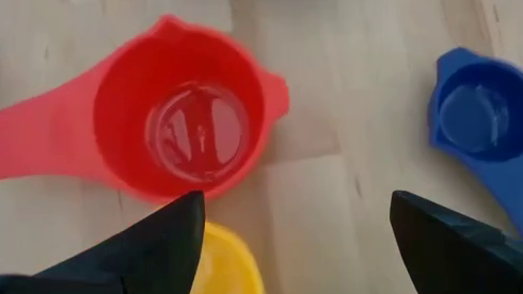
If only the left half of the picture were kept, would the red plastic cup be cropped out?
No

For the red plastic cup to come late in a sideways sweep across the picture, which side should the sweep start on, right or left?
Right

